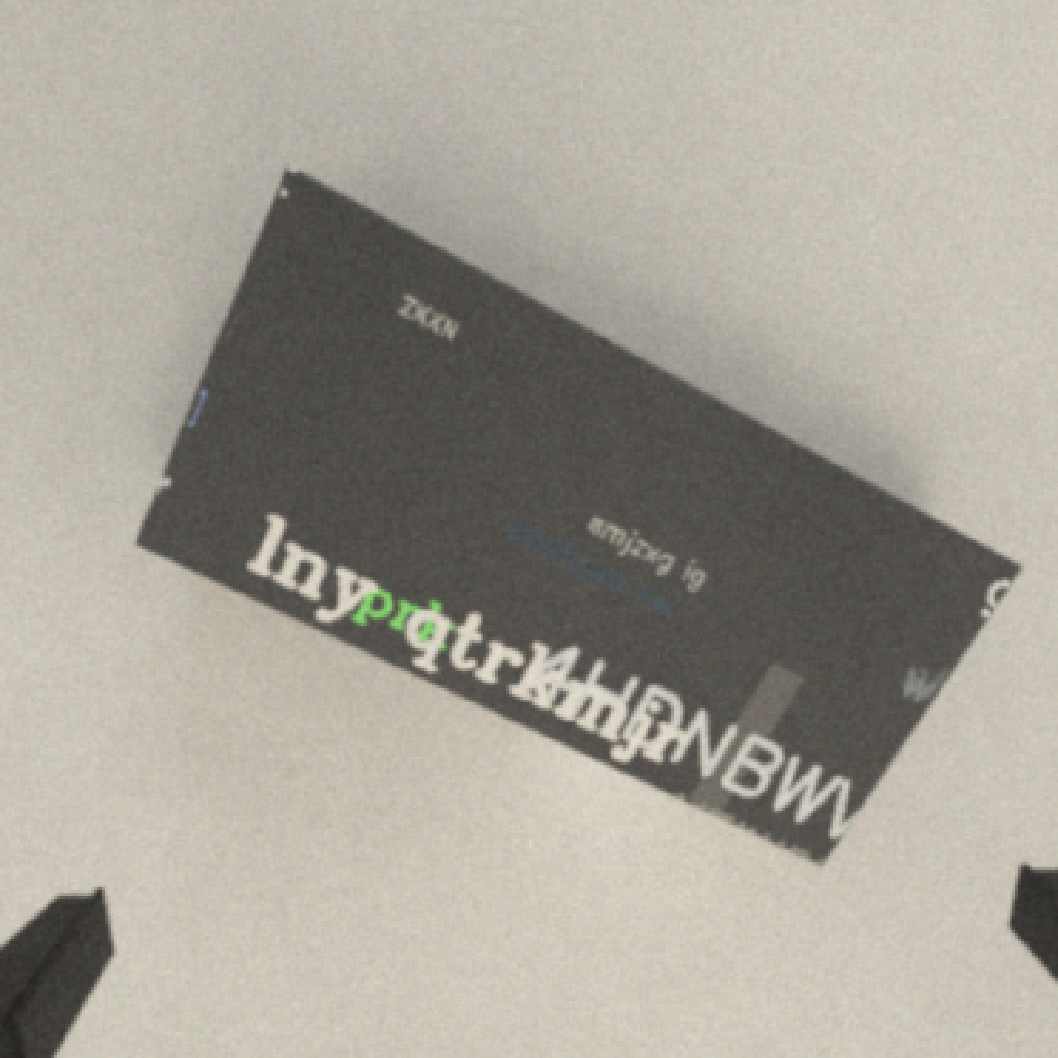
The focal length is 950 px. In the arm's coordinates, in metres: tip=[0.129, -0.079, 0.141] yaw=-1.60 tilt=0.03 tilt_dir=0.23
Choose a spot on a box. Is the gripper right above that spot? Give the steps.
Box: at (561, 527)
Going straight down, the gripper lands at: (532, 685)
Offset right in the image ≈ 0.003 m
Offset up in the image ≈ 0.038 m
Image right, in the arm's axes = (cos(yaw), sin(yaw)) = (cos(-1.60), sin(-1.60)) = (-0.029, -1.000)
Image up, in the arm's axes = (-sin(yaw), cos(yaw)) = (1.000, -0.029)
Move = offset right · image right + offset up · image up = 0.003 · (-0.029, -1.000) + 0.038 · (1.000, -0.029) = (0.038, -0.004) m
Target = tip + move = (0.129, -0.079) + (0.038, -0.004) = (0.167, -0.083) m
Distance to move = √(0.038² + (-0.004)²) = 0.038 m
Lined up (within 0.02 m)? 0.038 ≥ 0.02, so no
